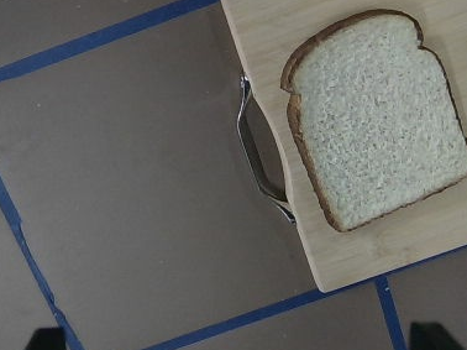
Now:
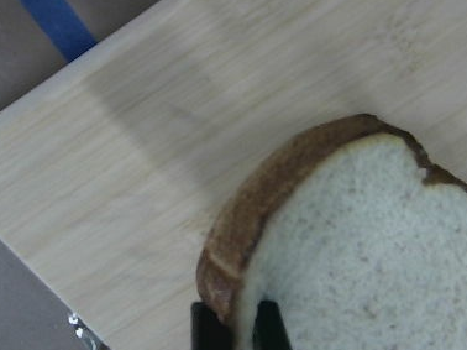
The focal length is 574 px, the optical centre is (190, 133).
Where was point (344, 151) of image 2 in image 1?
[385, 17]
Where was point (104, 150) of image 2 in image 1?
out of view
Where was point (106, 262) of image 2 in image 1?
[270, 47]
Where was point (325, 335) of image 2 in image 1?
[360, 105]
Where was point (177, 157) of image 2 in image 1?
[315, 4]
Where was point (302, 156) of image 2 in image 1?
[370, 13]
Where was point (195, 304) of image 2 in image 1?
on the gripper
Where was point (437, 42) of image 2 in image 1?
out of view
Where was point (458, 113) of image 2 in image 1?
[442, 21]
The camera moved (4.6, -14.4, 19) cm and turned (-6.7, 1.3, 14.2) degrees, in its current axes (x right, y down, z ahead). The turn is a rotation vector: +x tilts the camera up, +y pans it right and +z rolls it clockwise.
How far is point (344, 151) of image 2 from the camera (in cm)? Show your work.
Same point in image 1: (385, 17)
Lens distortion: small
Without the rotation = (385, 17) rotated by (6.7, -1.3, -14.2) degrees = (334, -98)
Parallax in y = -98 − 151 = -249 px
Pixels from centre = -98 − 133 = -231 px
Depth = (focal length × move down − pixels from centre × move ahead) / parallax = (574 × (-14.4) − (-231) × 19) / (-249) = (-8265.6 − (-4389)) / (-249) = -3876.6 / (-249) = 15.6 cm
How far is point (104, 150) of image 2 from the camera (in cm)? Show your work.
Same point in image 1: out of view, so can't triangulate
Depth ≈ 15.4 cm
